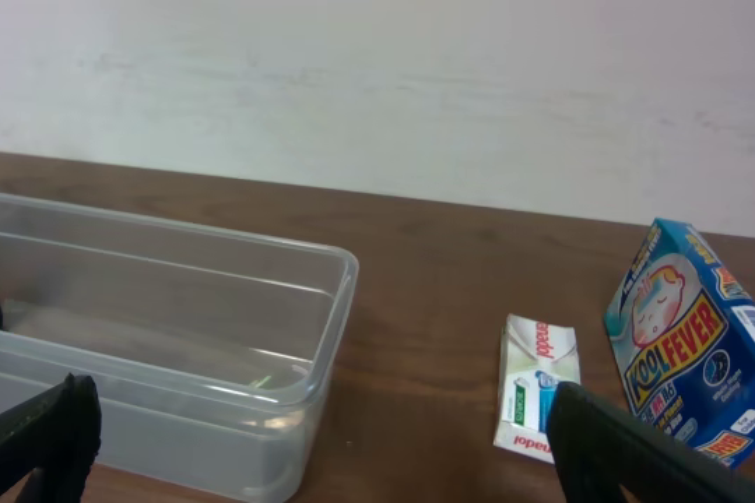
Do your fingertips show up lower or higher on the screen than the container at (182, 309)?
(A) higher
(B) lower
(B)
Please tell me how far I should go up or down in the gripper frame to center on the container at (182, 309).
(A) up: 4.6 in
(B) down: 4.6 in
(B)
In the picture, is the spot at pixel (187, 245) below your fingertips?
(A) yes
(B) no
(B)
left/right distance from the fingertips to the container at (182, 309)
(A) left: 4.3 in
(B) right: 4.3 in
(A)
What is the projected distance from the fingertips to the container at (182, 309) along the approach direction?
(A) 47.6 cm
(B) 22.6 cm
(B)
